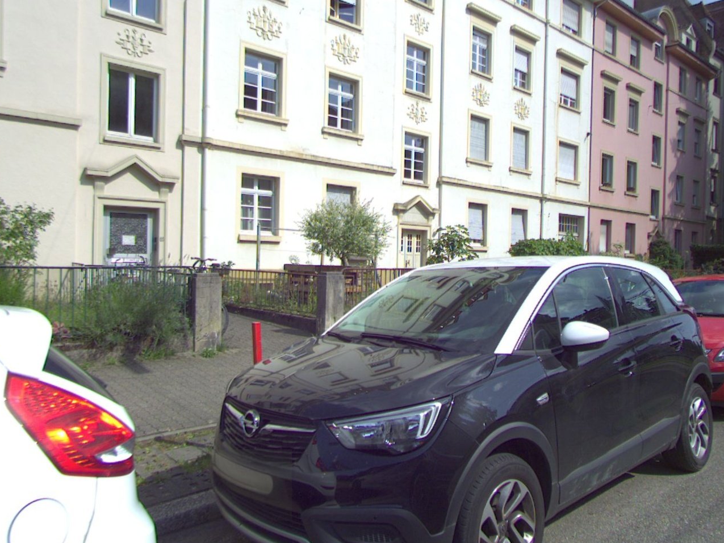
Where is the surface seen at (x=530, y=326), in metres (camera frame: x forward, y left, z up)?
(5.21, -1.53, -0.48)

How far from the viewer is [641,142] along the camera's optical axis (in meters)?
31.0

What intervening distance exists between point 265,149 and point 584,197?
17.7 metres

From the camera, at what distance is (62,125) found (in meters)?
11.7

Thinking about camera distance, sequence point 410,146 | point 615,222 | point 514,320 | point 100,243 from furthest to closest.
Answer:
point 615,222, point 410,146, point 100,243, point 514,320

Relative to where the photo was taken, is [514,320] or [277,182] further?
[277,182]

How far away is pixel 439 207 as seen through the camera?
2024cm

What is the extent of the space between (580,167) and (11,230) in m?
24.2

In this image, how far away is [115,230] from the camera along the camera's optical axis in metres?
12.9

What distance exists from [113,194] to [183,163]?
6.19 feet

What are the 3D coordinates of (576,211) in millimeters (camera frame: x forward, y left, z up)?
(26591, -9919, 2721)

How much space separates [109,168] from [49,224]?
2779 mm

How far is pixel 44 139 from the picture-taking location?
11542mm

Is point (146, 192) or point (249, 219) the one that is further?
point (249, 219)

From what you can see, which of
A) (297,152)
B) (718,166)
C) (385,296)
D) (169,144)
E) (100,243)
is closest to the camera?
(385,296)

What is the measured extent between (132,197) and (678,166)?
33169 millimetres

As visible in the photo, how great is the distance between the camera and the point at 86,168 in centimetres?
1202

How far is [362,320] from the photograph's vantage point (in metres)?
3.99

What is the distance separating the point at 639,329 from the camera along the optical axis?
3877mm

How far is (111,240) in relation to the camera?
12826mm

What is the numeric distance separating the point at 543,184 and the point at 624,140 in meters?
8.26

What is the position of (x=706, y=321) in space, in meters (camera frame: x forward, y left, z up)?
(6.33, -3.75, -0.52)

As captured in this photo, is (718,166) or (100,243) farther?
(718,166)
